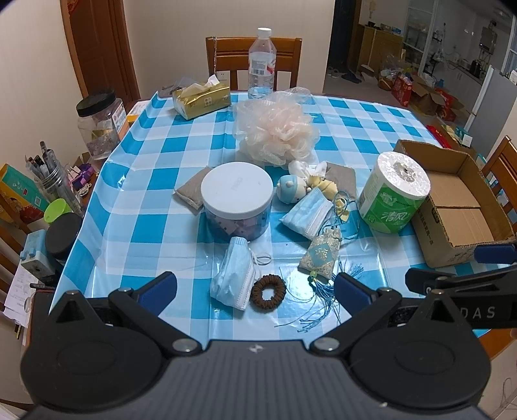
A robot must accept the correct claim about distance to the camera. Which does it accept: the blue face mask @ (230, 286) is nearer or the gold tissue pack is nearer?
The blue face mask is nearer.
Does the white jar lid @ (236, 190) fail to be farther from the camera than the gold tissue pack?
Yes.
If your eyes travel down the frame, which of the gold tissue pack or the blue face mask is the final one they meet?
The blue face mask.
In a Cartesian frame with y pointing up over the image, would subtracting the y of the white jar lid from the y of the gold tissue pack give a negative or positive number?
Positive.
